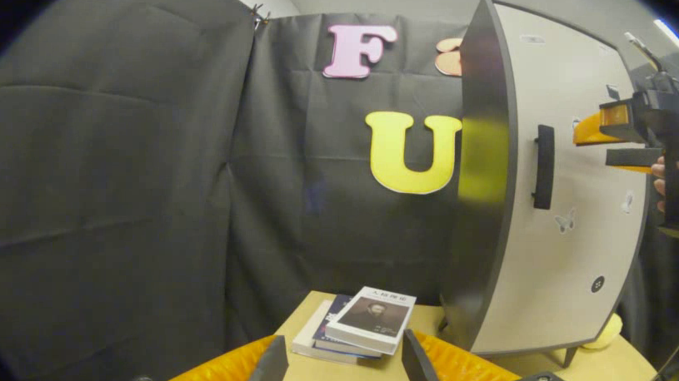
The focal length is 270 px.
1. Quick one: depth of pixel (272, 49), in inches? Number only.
39.7
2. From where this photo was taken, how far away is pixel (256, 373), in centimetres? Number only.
9.1
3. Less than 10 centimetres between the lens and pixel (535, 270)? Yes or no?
No.
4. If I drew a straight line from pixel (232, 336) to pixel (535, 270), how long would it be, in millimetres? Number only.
1184
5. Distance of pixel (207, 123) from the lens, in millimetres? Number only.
865
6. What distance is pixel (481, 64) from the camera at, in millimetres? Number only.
490
